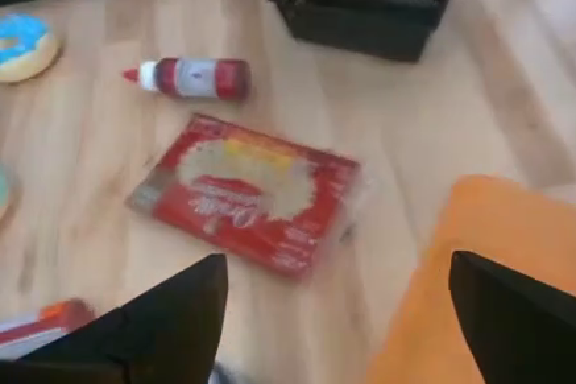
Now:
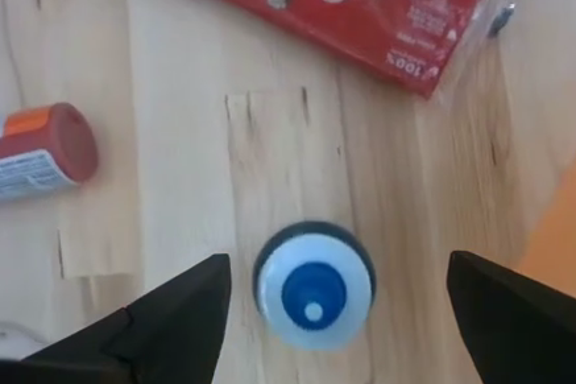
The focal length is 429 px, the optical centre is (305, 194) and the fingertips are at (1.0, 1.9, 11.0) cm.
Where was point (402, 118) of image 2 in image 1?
[289, 294]
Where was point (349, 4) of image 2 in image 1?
[251, 228]
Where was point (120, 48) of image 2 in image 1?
[118, 261]
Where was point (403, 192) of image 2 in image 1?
[292, 342]
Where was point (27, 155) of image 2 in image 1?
[49, 330]
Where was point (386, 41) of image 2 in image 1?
[273, 248]
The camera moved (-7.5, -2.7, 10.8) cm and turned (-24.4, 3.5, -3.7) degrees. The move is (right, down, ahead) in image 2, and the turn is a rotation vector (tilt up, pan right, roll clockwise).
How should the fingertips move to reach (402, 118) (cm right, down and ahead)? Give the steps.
In image 1: (289, 294)
Lens distortion: small
Corrected for the turn = (289, 294) rotated by (24.4, -3.5, 3.7) degrees = (262, 106)
Parallax in x = 262 - 402 = -140 px
Pixels from centre = 262 - 305 = -43 px
Depth = (focal length * move right - pixels from centre * move ahead) / parallax = (429 * (-7.5) - (-43) * 10.8) / (-140) = (-3217.5 - (-464.4)) / (-140) = -2753.1 / (-140) = 19.7 cm
Right of the camera = (x - centre x) * depth / focal length = (402 - 305) * 19.7 / 429 = 4.5 cm
Down from the camera = (y - centre y) * depth / focal length = (118 - 194) * 19.7 / 429 = -3.5 cm
From the fingertips = (right, down, depth) - fingertips = (4.5, -3.5, 19.7) - (1.0, 1.9, 11.0) = (3.5, -5.4, 8.7) cm
Would the fingertips close on that exact spot? no
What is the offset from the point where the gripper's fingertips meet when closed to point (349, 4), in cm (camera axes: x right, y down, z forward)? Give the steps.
In image 1: (251, 228)
Lens distortion: small
Corrected for the turn = (251, 228) rotated by (24.4, -3.5, 3.7) degrees = (224, 34)
Parallax in x = 224 - 349 = -125 px
Pixels from centre = 224 - 305 = -81 px
Depth = (focal length * move right - pixels from centre * move ahead) / parallax = (429 * (-7.5) - (-81) * 10.8) / (-125) = (-3217.5 - (-874.8)) / (-125) = -2342.7 / (-125) = 18.7 cm
Right of the camera = (x - centre x) * depth / focal length = (349 - 305) * 18.7 / 429 = 1.9 cm
Down from the camera = (y - centre y) * depth / focal length = (4 - 194) * 18.7 / 429 = -8.3 cm
From the fingertips = (right, down, depth) - fingertips = (1.9, -8.3, 18.7) - (1.0, 1.9, 11.0) = (0.9, -10.2, 7.7) cm
Would the fingertips close on that exact spot? no
